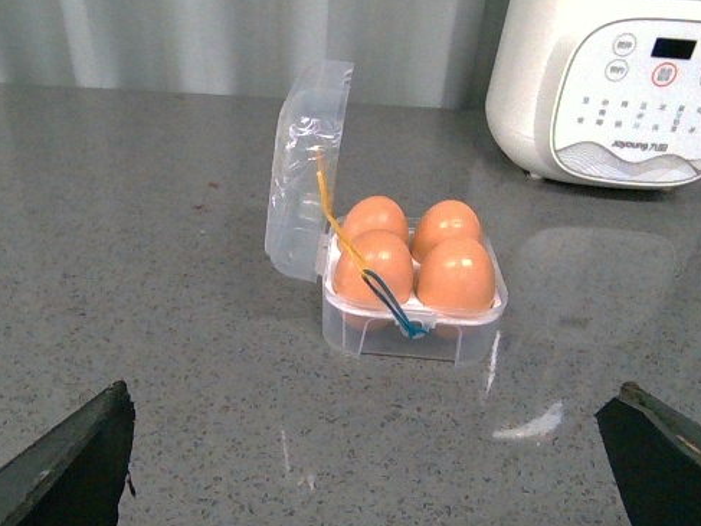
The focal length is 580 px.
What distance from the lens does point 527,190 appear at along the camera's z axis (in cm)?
53.8

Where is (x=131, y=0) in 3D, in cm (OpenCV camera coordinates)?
(-26.7, -32.0, 69.3)

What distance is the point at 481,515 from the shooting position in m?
0.235

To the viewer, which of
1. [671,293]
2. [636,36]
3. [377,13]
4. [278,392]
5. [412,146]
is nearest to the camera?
[278,392]

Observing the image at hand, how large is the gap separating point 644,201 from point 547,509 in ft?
1.260

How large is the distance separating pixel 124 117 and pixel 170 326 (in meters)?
0.411

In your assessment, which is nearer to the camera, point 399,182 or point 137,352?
point 137,352

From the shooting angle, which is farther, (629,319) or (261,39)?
(261,39)

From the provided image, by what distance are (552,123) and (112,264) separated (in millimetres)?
368

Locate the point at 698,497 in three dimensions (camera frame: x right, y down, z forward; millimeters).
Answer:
(48, 32, 81)

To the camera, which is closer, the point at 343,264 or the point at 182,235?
the point at 343,264

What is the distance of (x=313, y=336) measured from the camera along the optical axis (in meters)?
0.326

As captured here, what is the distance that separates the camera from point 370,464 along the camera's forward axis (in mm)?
252

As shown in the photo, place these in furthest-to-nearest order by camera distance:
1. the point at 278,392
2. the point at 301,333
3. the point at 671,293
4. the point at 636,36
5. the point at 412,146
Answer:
the point at 412,146, the point at 636,36, the point at 671,293, the point at 301,333, the point at 278,392

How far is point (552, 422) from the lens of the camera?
28.5 cm

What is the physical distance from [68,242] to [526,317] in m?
0.314

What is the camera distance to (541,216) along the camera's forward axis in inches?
19.35

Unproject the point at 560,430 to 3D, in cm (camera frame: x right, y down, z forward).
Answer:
(10.1, 8.1, 28.0)

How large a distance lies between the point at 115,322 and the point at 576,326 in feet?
0.904

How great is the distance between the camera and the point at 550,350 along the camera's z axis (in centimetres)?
33.4

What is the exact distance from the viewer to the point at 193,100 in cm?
72.1

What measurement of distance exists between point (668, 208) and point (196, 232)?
0.412 m

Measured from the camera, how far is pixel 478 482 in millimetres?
249
